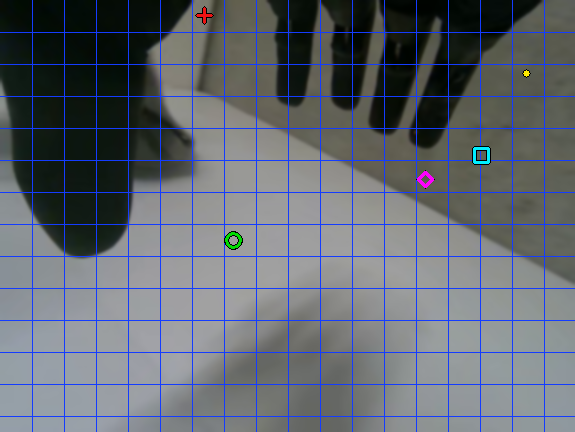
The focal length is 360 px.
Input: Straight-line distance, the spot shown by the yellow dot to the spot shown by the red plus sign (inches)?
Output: 27.2 in.
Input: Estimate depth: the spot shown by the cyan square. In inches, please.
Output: 22.0 in.
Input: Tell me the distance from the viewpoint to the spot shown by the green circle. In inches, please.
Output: 14.1 in.
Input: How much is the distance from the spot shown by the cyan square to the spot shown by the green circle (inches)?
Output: 17.1 in.
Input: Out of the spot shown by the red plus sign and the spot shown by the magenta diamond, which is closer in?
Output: The spot shown by the magenta diamond.
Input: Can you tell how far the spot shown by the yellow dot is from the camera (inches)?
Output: 19.9 in.
